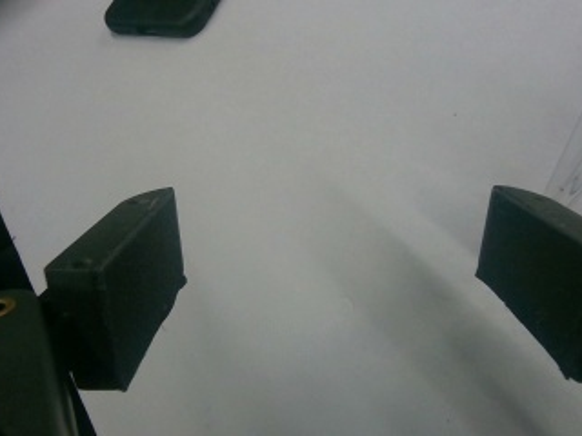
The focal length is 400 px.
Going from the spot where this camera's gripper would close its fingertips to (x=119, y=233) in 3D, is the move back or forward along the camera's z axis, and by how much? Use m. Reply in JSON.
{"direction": "back", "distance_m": 0.033}

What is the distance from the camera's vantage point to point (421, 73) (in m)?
0.175

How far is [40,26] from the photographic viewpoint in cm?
30.0

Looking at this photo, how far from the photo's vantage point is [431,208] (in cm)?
14.6

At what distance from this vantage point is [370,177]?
0.160 meters

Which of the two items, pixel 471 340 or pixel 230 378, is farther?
pixel 230 378

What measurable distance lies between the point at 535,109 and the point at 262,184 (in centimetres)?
11.4

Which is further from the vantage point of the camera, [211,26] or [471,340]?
[211,26]

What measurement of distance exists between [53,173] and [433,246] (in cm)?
20.5

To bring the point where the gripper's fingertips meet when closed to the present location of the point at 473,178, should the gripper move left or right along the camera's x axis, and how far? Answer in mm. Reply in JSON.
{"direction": "right", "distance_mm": 56}

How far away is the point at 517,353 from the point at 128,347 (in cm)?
11.0

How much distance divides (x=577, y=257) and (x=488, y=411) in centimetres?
6.8

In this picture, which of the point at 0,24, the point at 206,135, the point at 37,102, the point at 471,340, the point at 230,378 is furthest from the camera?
the point at 0,24

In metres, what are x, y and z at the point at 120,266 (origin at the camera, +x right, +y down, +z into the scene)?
(-0.031, 0.009, 0.073)

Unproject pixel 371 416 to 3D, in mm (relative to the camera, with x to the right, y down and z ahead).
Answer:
(26, 63, 123)

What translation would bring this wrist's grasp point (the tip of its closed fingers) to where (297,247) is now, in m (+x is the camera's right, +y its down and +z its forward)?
(-0.010, 0.005, 0.045)

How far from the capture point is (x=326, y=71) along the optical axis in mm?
193

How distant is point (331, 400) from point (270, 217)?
7.5 cm

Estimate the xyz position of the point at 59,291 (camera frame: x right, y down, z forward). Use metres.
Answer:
(-0.040, 0.013, 0.069)

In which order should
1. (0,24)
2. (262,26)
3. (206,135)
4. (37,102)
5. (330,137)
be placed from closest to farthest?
(330,137) → (206,135) → (262,26) → (37,102) → (0,24)

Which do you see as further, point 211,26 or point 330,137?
point 211,26

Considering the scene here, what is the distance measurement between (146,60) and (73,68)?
59mm

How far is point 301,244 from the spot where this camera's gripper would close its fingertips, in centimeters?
4.6

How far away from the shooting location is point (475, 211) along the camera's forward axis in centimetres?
14.1

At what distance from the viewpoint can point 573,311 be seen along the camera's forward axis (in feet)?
0.228

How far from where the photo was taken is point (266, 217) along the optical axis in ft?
0.551

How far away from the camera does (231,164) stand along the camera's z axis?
0.610 feet
